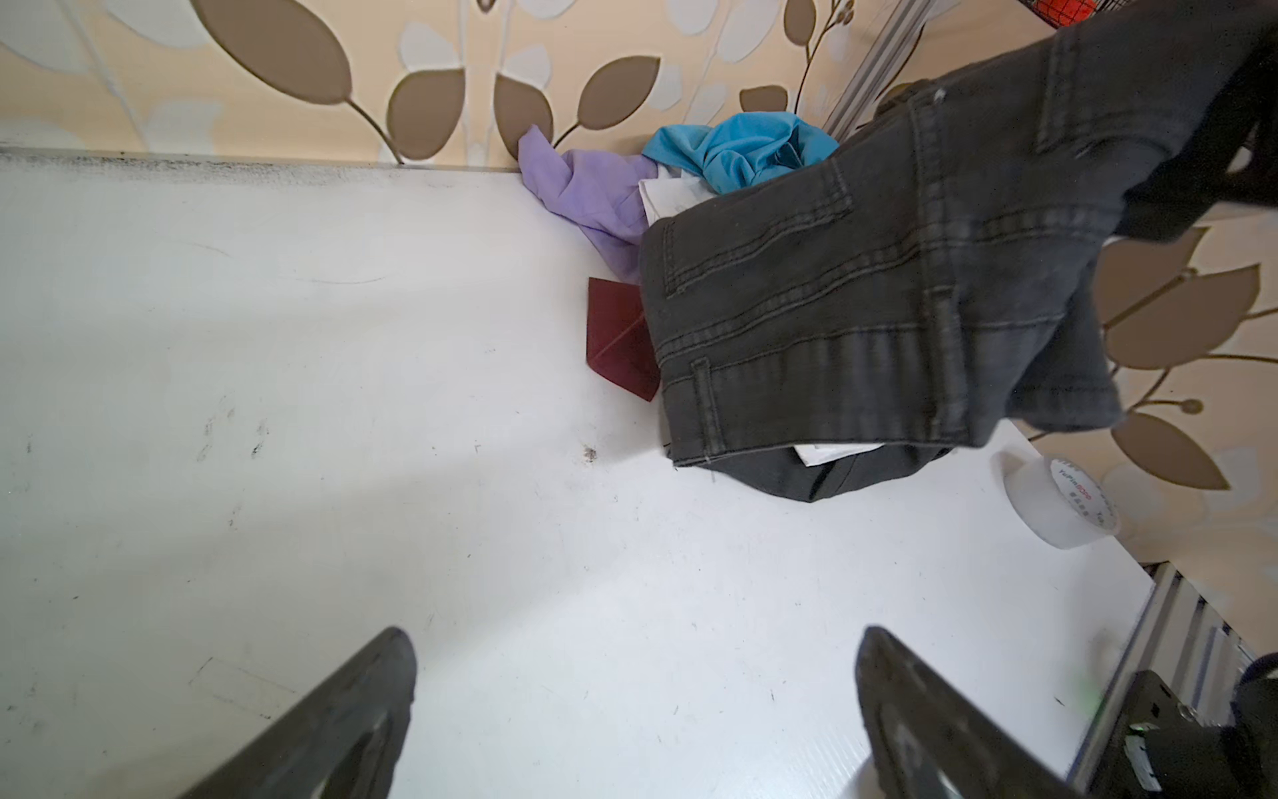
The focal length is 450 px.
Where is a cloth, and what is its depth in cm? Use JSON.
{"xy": [867, 301], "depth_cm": 25.9}
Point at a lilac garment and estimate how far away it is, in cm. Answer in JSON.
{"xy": [583, 184], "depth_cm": 51.5}
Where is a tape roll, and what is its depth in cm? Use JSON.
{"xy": [1058, 497], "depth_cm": 47.3}
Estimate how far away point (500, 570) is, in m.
0.28
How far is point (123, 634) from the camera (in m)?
0.21
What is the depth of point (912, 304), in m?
0.24
